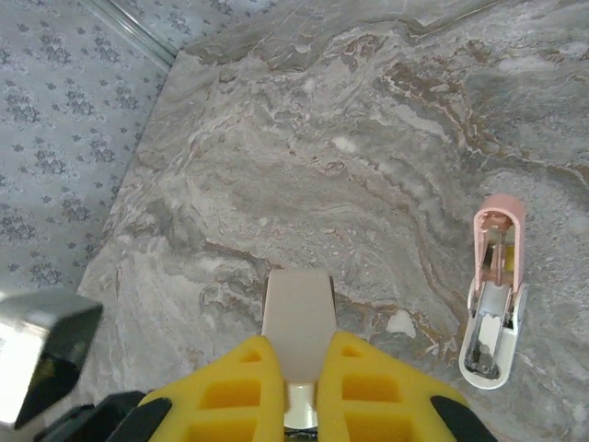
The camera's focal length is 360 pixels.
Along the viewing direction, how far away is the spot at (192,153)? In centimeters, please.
Approx. 51.5 centimeters
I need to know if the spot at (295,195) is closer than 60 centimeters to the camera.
Yes
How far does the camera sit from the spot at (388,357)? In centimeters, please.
Approx. 7.8 centimeters
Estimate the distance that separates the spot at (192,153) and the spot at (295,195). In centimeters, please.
Approx. 22.3 centimeters
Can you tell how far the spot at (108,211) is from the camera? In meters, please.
Approx. 0.664 meters
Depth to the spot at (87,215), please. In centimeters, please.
Approx. 63.6 centimeters
